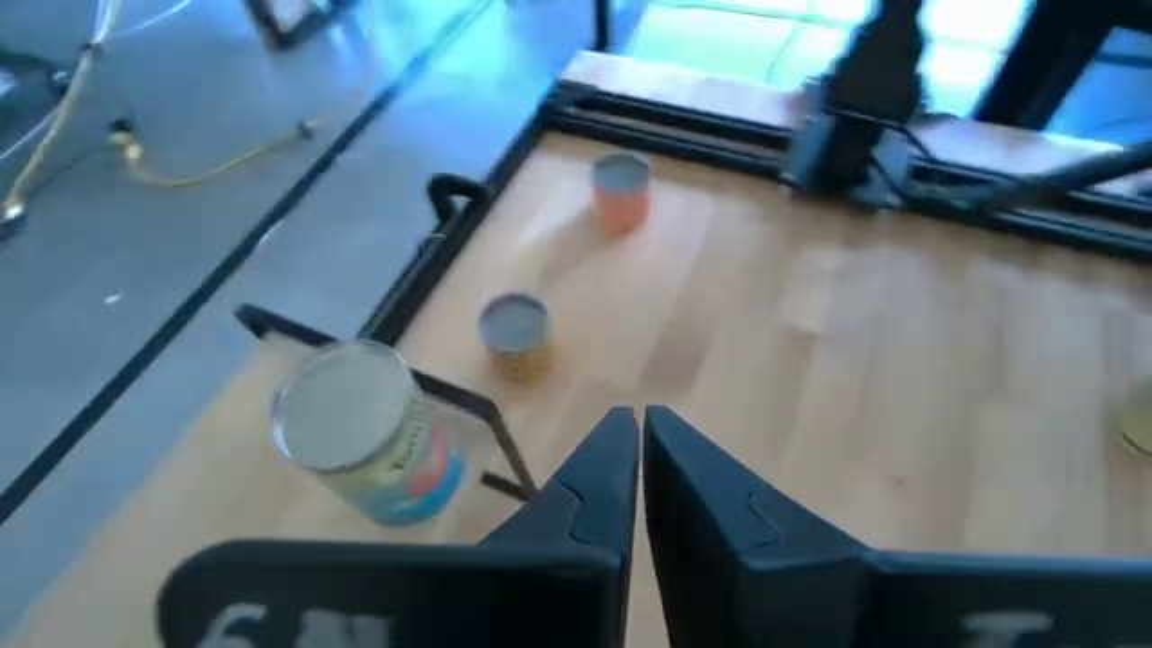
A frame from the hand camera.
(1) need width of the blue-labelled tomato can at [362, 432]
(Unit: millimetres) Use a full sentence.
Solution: The blue-labelled tomato can at [362, 432] has a width of 62 mm.
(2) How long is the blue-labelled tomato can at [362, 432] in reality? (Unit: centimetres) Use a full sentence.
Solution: The estimated length of the blue-labelled tomato can at [362, 432] is 11.1 cm.
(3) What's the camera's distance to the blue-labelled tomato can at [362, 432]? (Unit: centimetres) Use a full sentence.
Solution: The blue-labelled tomato can at [362, 432] lies at roughly 26.8 cm from the camera.
